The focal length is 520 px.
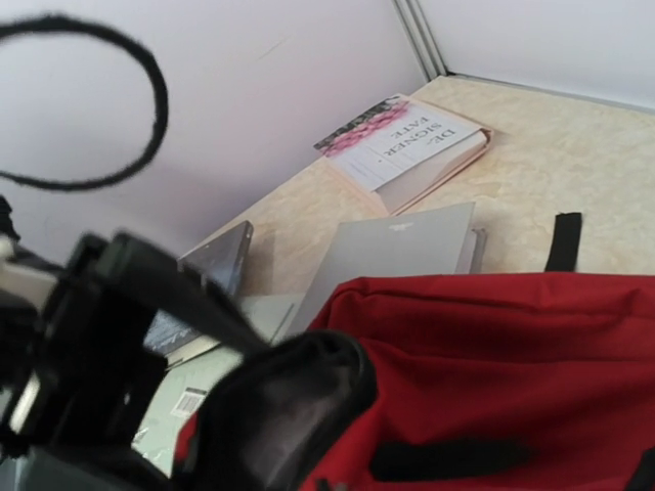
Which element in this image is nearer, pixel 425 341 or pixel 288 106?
pixel 425 341

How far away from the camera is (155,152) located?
76.4 centimetres

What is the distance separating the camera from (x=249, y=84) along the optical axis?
2.597ft

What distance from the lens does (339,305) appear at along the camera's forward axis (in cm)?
37.3

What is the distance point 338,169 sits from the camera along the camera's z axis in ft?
2.257

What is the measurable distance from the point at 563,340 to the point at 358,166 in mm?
384

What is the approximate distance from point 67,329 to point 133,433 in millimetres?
66

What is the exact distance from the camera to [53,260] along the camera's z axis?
2.449 feet

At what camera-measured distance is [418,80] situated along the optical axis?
3.039 feet

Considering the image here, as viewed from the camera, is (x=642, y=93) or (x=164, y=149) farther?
(x=164, y=149)

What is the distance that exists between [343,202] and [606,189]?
33.2 cm

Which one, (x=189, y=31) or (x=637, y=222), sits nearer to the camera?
(x=637, y=222)

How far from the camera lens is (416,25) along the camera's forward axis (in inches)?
34.03

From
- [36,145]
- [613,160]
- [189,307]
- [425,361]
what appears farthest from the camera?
[36,145]

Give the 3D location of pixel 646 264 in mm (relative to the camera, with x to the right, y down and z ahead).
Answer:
(262, 15, 381)

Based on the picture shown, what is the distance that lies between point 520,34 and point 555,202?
0.315 m

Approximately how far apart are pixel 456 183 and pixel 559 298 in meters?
0.297

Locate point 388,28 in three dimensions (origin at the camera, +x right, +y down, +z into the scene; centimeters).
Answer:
(11.5, -37.8, 86.3)

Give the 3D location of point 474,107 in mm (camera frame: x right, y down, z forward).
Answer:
(218, -198, 721)

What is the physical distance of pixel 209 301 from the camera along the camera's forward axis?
21.8 cm

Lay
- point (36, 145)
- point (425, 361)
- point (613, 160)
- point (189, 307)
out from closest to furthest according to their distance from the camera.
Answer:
point (189, 307) → point (425, 361) → point (613, 160) → point (36, 145)

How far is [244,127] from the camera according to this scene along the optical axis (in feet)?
2.667

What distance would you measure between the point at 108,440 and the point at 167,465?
0.824 ft
